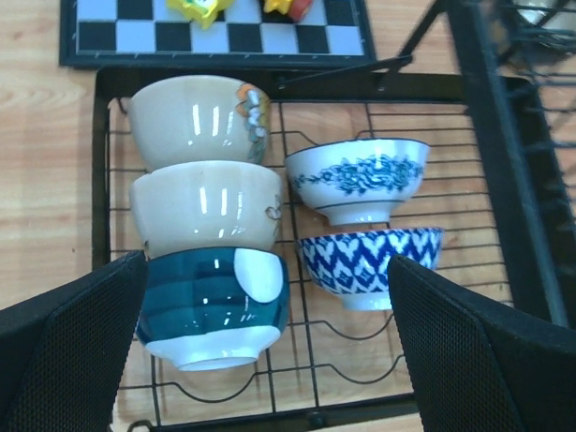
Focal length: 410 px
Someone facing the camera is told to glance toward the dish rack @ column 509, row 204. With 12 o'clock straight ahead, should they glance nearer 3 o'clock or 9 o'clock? 9 o'clock
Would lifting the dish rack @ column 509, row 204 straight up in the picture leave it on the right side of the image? yes
